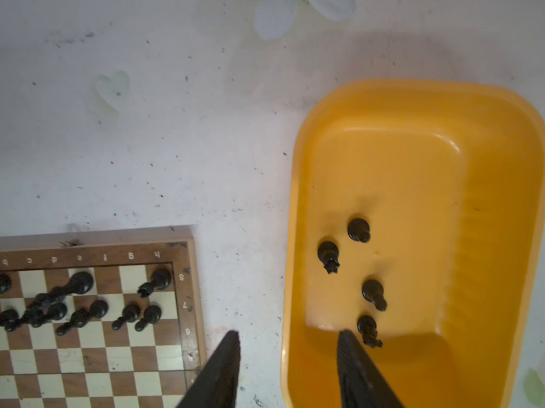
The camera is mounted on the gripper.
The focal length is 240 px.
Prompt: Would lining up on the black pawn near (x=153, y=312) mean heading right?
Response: No

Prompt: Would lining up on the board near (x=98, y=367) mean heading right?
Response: No

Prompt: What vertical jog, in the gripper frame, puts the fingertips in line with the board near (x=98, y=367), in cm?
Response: down 15.5

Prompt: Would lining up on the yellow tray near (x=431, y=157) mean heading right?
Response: Yes

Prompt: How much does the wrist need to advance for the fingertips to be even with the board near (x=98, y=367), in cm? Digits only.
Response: 8.7

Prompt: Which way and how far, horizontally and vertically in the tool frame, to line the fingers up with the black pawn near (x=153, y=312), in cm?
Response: left 12.4 / down 9.6

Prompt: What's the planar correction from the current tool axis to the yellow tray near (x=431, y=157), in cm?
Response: right 13.0 / up 2.8

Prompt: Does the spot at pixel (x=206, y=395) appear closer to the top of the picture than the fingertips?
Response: No

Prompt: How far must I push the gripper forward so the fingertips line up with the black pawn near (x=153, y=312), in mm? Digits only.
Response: 99

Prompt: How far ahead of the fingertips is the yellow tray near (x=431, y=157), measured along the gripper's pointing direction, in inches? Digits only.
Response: 5.7

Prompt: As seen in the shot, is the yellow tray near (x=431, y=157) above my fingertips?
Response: Yes

